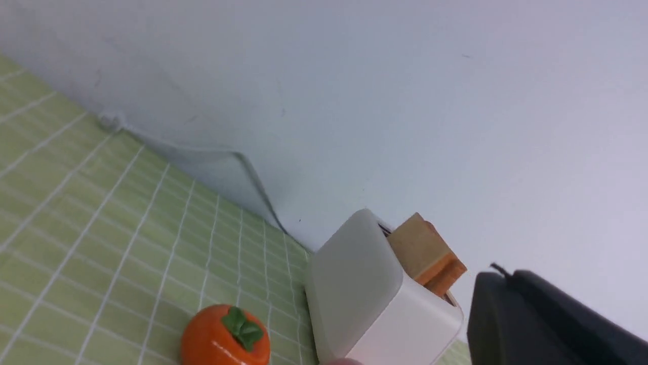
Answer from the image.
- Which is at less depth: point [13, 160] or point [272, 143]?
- point [13, 160]
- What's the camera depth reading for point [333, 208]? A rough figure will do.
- 87 cm
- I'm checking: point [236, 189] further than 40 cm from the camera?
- yes
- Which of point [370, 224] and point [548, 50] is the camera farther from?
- point [548, 50]
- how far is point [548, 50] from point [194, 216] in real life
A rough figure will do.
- 66 cm
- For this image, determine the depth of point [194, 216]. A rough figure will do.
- 67 cm
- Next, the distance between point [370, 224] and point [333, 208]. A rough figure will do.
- 24 cm
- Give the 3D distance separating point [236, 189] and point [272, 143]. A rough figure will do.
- 11 cm
